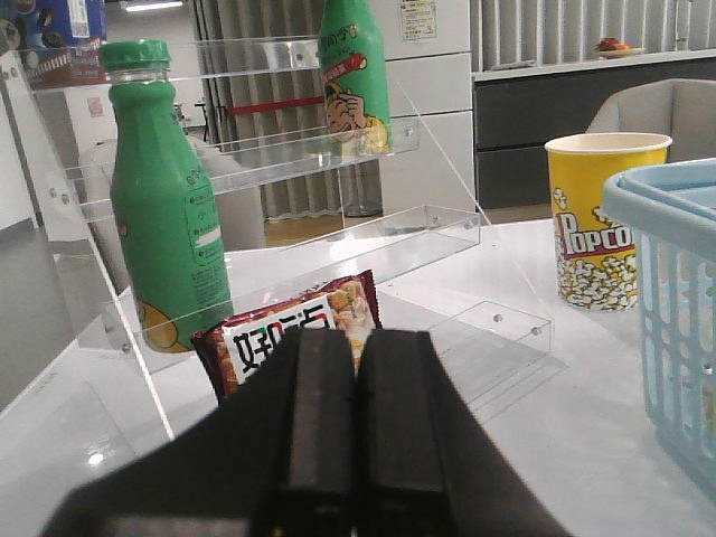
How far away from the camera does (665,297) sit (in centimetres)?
34.5

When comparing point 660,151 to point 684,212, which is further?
point 660,151

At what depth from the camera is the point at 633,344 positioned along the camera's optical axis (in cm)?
52.7

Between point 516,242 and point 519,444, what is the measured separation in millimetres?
480

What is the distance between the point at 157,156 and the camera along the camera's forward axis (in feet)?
1.156

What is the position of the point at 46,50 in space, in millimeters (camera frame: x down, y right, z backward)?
(-149, -241, -426)

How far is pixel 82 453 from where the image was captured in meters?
0.452

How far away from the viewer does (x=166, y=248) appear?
0.361m

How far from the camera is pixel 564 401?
0.452m

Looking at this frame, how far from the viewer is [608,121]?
160.4cm

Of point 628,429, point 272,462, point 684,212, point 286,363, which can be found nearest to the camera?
point 272,462

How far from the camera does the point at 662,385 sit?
0.373 metres

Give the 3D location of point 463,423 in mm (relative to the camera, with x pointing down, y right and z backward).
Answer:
(28, 16, -86)

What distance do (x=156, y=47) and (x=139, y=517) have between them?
0.335 m

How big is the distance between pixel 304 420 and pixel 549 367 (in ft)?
1.522

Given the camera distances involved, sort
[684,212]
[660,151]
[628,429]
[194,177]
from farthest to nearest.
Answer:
[660,151] → [628,429] → [194,177] → [684,212]

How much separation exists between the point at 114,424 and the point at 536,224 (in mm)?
696

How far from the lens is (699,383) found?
0.330 meters

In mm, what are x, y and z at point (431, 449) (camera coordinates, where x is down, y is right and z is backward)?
(29, 10, -77)

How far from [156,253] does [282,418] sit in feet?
0.999

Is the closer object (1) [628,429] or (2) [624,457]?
(2) [624,457]
